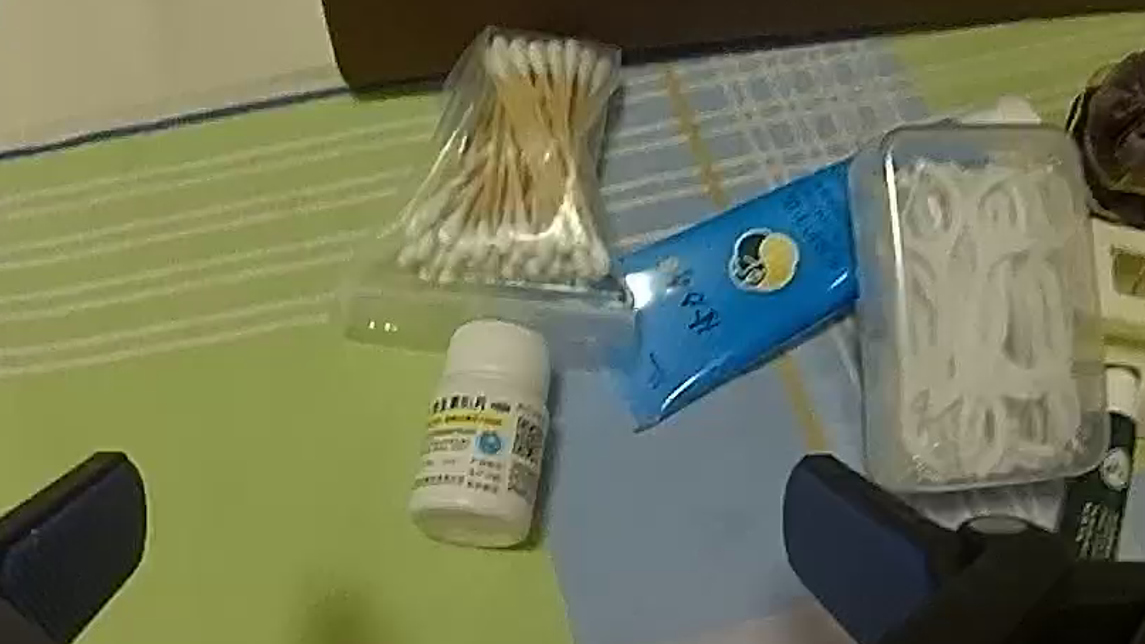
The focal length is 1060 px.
(1) Not the length, the width: how wide is the small white pill bottle, in centimetres?
Solution: 2.7 cm
(2) What is the real-world size of the small white pill bottle at its longest, in centimetres?
Solution: 5.2 cm
(3) Find the depth of the small white pill bottle. [centimetres]
Solution: 22.9 cm
